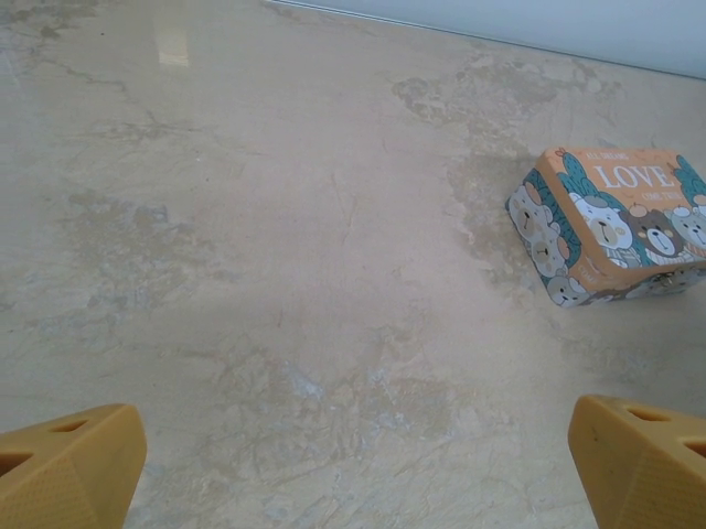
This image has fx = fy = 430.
Given 130cm, is the point at (438, 88) nearer the camera than that? Yes or no? Yes
If I'm looking through this camera, how far away is the point at (372, 501)? 26.6cm
Estimate depth: the tin at (610, 226). 34.5cm
Compute the depth of the point at (245, 348) in camera coordinates. 29.9cm
Find the depth of the point at (427, 279). 36.7cm
Checking: how far is the point at (64, 413) from my camera right now? 25.4cm
